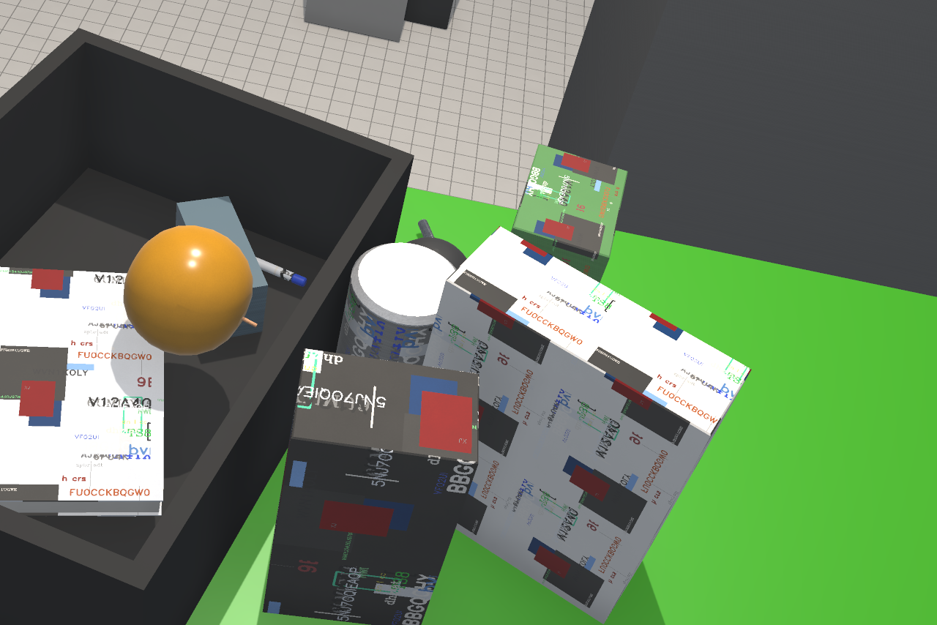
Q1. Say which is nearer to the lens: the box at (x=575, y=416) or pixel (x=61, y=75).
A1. The box at (x=575, y=416).

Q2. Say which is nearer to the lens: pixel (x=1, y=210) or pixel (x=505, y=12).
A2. Pixel (x=1, y=210).

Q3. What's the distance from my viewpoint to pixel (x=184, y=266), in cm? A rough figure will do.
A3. 73 cm.

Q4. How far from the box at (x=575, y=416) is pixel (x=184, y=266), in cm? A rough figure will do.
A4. 25 cm.

